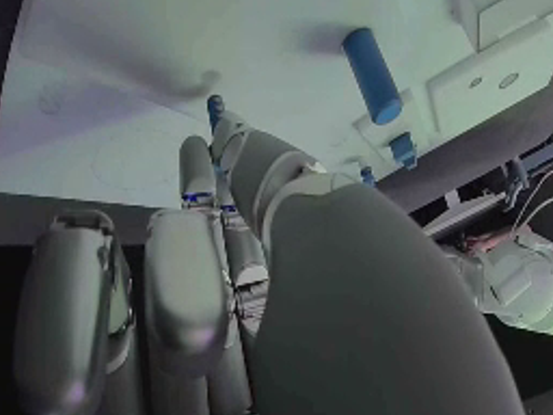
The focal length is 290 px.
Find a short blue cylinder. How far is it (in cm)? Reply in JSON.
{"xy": [383, 100], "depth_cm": 12.0}
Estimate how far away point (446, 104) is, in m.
0.235
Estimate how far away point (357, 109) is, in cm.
21.1
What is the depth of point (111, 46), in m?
0.087
